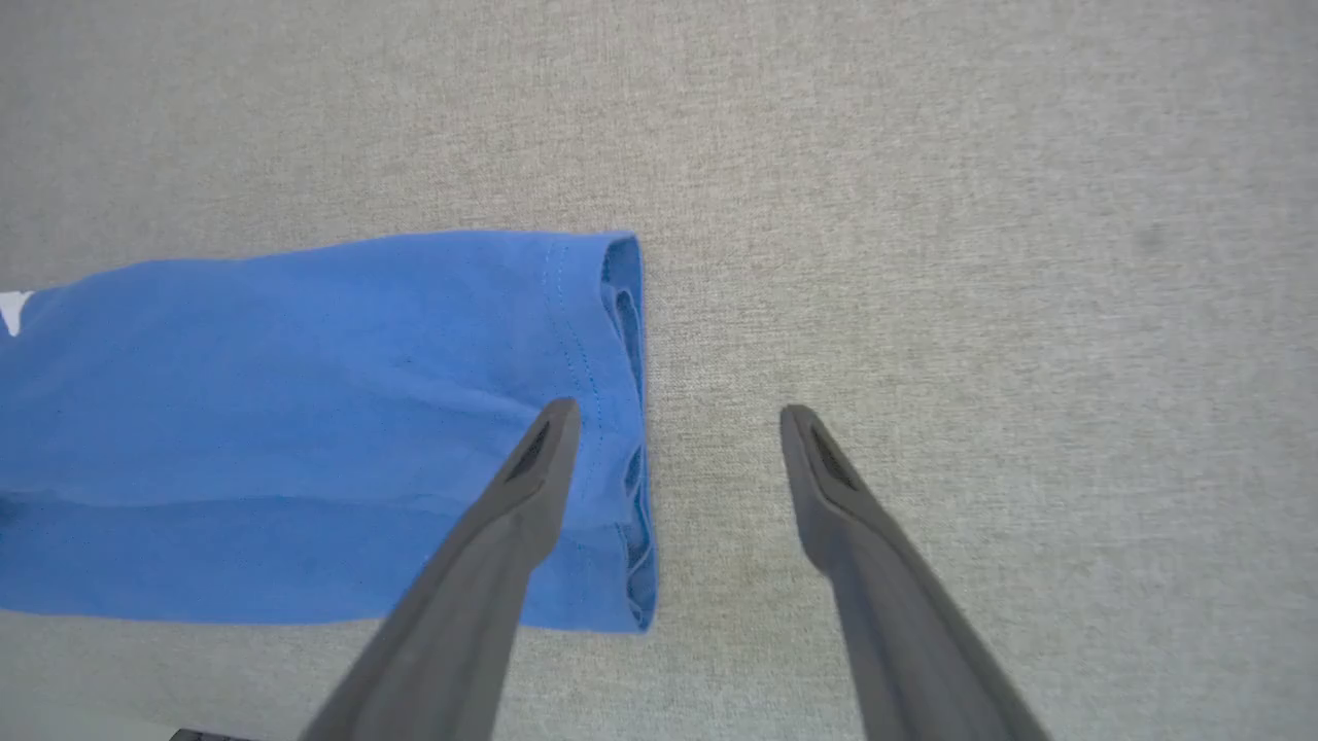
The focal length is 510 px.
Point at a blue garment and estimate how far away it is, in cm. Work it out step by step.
Location: (272, 408)
Opposite edges: (327, 248), (327, 621)
Apparent size = 621 - 248 = 373 px
Real size ≈ 13.2 cm
Distance from the camera = focal length × real size / apparent size = 510 × 13.2 / 373 = 18.0 cm
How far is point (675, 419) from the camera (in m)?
0.158
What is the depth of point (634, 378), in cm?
14.9
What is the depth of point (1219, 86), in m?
0.146
